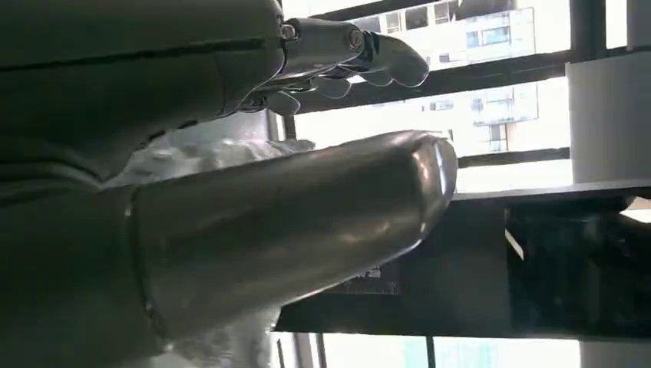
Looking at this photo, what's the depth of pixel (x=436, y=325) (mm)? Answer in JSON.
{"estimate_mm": 292}
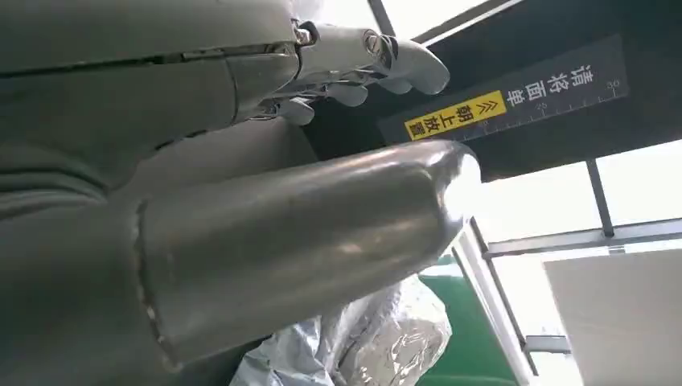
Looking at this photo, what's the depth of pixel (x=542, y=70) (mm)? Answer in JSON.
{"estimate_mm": 230}
